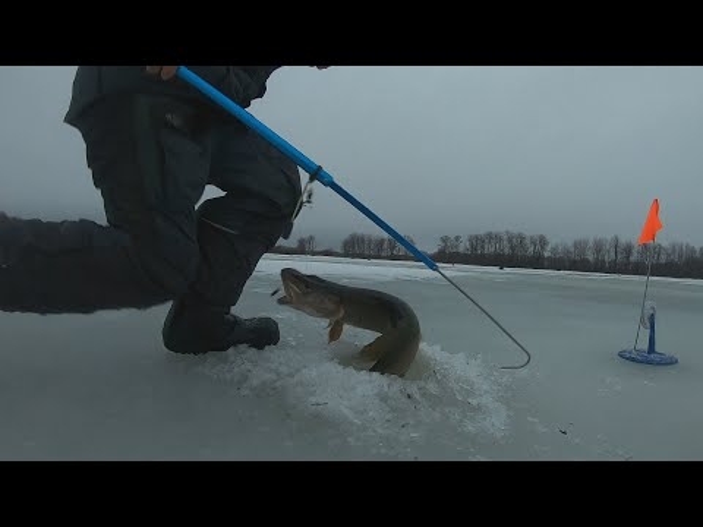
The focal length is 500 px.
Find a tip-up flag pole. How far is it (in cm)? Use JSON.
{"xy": [651, 312], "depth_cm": 147.0}
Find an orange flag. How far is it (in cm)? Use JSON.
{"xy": [651, 224], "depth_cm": 167.4}
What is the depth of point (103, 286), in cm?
92.0
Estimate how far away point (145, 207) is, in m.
0.886
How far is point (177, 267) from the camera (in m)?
0.935
